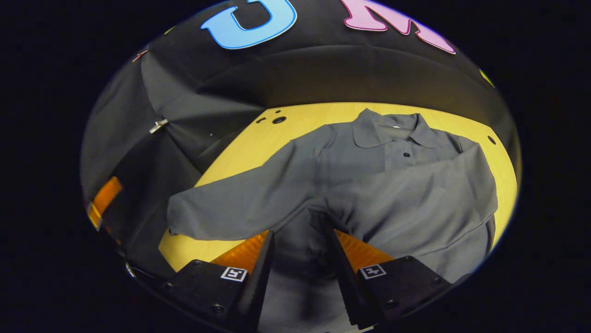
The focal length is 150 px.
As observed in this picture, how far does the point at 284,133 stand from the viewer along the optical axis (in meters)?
0.437

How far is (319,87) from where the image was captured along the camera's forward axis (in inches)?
16.90

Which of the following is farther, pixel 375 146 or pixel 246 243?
pixel 375 146

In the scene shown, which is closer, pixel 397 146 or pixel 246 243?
pixel 246 243

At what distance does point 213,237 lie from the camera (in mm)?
229

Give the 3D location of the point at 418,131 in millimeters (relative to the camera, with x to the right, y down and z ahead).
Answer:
(304, -110, 265)

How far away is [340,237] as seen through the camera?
116 millimetres

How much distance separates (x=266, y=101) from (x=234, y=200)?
0.467 m

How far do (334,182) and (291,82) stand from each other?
41.1cm

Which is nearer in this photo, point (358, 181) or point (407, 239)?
point (407, 239)

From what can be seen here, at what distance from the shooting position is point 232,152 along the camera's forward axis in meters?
0.460

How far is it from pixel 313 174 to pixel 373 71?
39.3 centimetres

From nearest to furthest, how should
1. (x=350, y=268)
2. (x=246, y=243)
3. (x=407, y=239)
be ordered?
(x=350, y=268)
(x=246, y=243)
(x=407, y=239)

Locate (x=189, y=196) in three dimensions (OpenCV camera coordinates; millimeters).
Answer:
(-283, 77, 310)

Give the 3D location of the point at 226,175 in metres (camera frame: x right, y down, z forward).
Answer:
(-0.197, 0.014, 0.381)

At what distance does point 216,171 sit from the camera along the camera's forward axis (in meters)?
0.412

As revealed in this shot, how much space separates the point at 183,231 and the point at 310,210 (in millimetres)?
288

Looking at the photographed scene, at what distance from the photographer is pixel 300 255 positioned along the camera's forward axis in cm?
17.6

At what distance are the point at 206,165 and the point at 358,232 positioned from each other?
797 mm

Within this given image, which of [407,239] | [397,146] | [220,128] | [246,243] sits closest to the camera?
[246,243]

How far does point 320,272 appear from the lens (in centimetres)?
14.8

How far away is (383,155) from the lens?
26.8 centimetres

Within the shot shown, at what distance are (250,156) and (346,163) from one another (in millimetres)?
260
